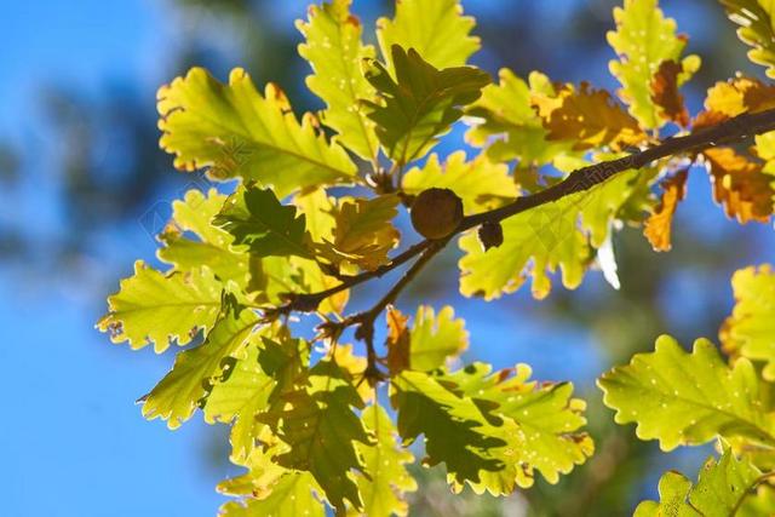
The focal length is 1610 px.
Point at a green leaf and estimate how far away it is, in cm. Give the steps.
Position in the image: (492, 426)
Opposite edges: (395, 405), (591, 448)
Apparent span = √((591 - 395)² + (448 - 405)²) = 201 px
Real span ≈ 7.5 cm
Distance from the camera = focal length × real span / apparent span = 1610 × 7.5 / 201 = 60.1 cm
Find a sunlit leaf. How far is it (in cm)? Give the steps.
Position in the image: (246, 133)
Opposite edges: (159, 99), (352, 174)
Apparent span = √((352 - 159)² + (174 - 99)²) = 207 px
Real span ≈ 8.0 cm
Distance from the camera = focal length × real span / apparent span = 1610 × 8.0 / 207 = 62.2 cm
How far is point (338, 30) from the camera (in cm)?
62.4
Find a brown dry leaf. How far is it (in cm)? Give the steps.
Position in the image: (592, 121)
Opposite edges: (544, 119), (642, 130)
Apparent span = √((642 - 544)² + (130 - 119)²) = 99 px
Real span ≈ 3.8 cm
Distance from the camera = focal length × real span / apparent span = 1610 × 3.8 / 99 = 61.8 cm
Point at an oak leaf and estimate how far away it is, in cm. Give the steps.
Position in the image: (666, 212)
Opposite edges: (654, 250), (683, 170)
Apparent span = √((683 - 654)² + (250 - 170)²) = 85 px
Real span ≈ 3.4 cm
Distance from the camera = focal length × real span / apparent span = 1610 × 3.4 / 85 = 64.4 cm
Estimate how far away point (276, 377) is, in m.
0.57
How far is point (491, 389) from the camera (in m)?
0.61
